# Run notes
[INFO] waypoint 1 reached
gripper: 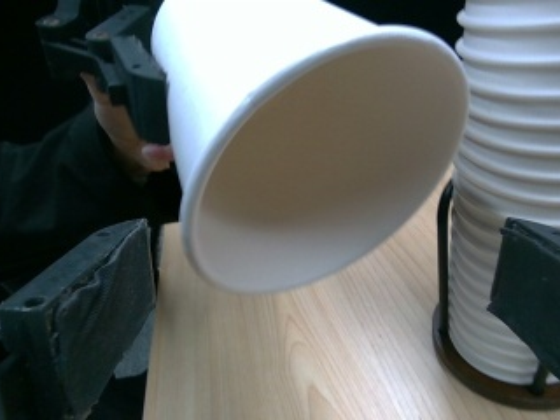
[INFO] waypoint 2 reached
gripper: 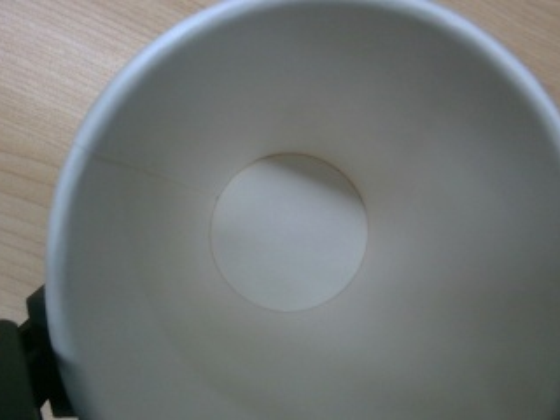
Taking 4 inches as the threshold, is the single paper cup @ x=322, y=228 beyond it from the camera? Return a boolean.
true
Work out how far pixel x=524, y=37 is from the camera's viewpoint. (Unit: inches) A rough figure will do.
6 inches
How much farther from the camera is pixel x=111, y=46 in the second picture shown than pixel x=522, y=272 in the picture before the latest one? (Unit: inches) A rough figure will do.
3 inches
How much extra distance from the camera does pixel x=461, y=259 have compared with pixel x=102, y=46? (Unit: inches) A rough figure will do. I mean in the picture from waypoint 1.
4 inches
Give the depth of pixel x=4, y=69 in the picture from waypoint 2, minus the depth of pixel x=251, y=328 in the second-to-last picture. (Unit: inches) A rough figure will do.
-7 inches
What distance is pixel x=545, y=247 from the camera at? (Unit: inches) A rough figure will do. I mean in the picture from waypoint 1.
3 inches
